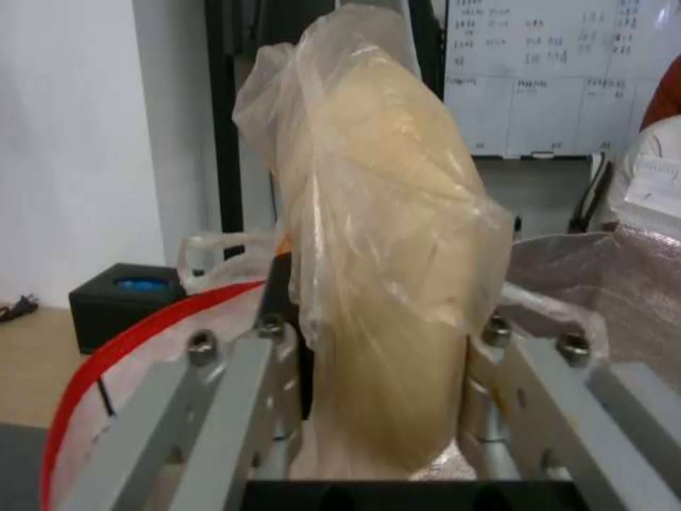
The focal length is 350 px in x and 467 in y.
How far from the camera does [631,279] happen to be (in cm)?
20.8

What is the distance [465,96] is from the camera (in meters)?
2.431

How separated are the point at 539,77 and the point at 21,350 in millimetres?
2822

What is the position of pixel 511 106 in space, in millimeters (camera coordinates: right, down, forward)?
(1195, -796, 2408)

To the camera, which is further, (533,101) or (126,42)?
(533,101)

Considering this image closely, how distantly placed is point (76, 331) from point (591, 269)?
77.7cm

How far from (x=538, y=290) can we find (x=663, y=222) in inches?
2.87

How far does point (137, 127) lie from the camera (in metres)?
0.656

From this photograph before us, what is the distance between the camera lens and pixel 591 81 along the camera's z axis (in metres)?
2.342

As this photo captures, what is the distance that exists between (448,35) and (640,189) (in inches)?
97.51

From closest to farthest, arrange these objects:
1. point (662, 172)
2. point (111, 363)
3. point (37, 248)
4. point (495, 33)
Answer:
point (111, 363)
point (662, 172)
point (37, 248)
point (495, 33)

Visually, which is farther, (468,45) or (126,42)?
(468,45)

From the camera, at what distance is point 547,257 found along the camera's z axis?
0.235m

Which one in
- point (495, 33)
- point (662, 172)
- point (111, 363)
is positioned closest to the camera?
point (111, 363)

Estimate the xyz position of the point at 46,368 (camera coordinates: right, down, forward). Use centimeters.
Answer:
(-53.2, 15.1, 61.5)

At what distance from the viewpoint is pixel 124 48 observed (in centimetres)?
62.1

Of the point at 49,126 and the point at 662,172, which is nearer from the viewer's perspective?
the point at 662,172

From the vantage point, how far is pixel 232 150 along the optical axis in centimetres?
76.4

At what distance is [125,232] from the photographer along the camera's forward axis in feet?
2.343

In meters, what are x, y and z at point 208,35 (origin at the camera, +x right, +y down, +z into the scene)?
(-0.274, -0.341, 0.702)

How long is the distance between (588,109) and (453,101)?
933mm

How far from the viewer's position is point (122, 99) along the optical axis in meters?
0.646

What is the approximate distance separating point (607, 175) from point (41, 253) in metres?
2.087
